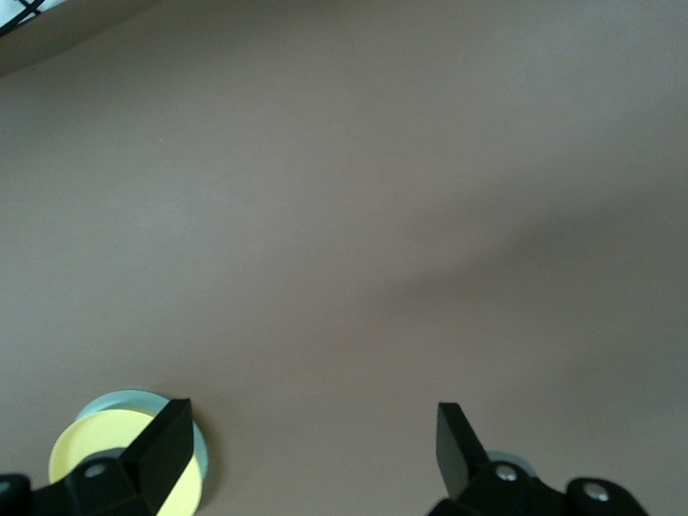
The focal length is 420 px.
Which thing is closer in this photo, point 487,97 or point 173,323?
point 487,97

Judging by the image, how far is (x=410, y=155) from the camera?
0.471 meters

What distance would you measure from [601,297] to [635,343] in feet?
0.242

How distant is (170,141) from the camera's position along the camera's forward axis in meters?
0.480

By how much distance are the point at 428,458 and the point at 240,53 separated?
0.540 meters

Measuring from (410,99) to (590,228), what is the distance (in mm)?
256

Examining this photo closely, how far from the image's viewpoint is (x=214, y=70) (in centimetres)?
46.6

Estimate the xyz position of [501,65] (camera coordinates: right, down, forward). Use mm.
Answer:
(170, -214, 455)

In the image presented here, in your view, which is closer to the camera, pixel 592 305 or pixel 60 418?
pixel 592 305

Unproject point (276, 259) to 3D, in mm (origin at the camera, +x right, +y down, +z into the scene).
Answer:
(-83, 0, 496)

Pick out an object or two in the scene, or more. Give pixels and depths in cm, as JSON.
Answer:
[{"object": "yellow plate", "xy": [105, 431], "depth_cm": 51.1}]

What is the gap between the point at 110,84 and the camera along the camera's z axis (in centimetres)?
47.3

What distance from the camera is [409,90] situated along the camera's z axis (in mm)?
461

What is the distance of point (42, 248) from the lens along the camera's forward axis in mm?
505

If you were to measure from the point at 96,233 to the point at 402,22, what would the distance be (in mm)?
433

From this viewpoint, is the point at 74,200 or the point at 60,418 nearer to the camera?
the point at 74,200

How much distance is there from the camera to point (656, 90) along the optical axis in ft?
1.488

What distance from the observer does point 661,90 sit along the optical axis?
0.453 meters
